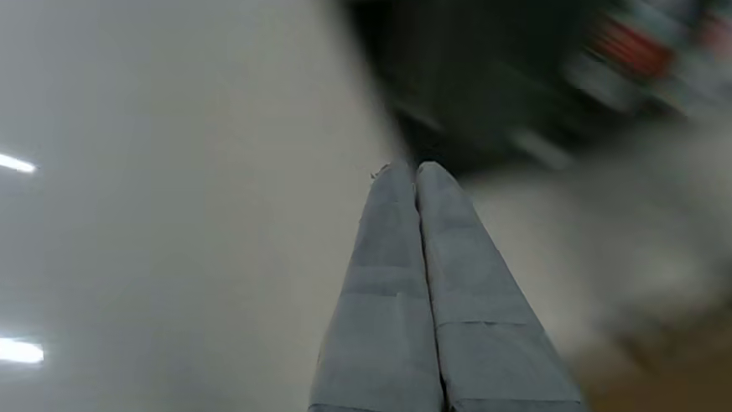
| pixel (312,75) depth (from camera) | 52.2 centimetres |
| pixel (345,186) depth (from camera) | 45.9 centimetres |
| measured depth of pixel (116,127) | 47.5 centimetres |
| pixel (101,18) depth estimate | 54.1 centimetres |
| pixel (280,218) distance from viewpoint | 44.0 centimetres |
| distance camera to pixel (74,8) | 54.6 centimetres |
| estimated depth of pixel (661,357) | 40.7 centimetres |
| pixel (661,357) → pixel (116,127) length | 48.1 centimetres |
